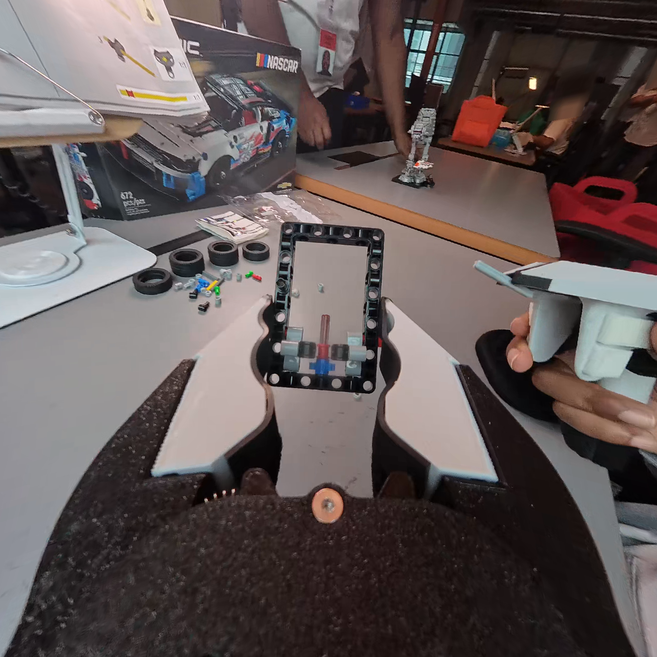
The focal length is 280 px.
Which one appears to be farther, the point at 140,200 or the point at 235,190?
the point at 235,190

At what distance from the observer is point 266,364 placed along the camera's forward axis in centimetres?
11.0

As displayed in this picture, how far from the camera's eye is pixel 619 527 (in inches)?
8.88

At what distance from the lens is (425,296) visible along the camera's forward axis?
0.429m

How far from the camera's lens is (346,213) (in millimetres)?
644

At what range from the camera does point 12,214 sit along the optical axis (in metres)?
1.642

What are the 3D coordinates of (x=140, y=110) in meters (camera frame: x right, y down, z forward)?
(-0.218, -0.254, 0.320)

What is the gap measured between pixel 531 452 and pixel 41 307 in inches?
16.99

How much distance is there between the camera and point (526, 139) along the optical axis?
263.3cm

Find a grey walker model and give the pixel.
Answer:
(417,149)

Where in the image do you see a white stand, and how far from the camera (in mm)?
(71, 256), 366 mm

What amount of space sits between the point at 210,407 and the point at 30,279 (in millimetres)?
408

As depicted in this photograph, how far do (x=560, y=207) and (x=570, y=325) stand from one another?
972mm

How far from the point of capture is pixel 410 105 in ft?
9.335

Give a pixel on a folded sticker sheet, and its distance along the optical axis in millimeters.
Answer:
(231, 227), 486 millimeters

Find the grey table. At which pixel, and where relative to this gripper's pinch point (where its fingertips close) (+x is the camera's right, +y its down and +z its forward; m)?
(106, 373), offset (-0.206, 0.056, 0.103)

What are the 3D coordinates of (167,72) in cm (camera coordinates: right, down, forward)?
(-20.0, -31.9, 34.3)

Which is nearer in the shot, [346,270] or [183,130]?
[346,270]

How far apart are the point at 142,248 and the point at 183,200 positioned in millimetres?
158

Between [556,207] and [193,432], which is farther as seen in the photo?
[556,207]

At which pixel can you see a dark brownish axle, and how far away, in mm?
(324, 329), 147 mm

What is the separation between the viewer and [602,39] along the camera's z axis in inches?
153.61

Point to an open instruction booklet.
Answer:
[106,53]
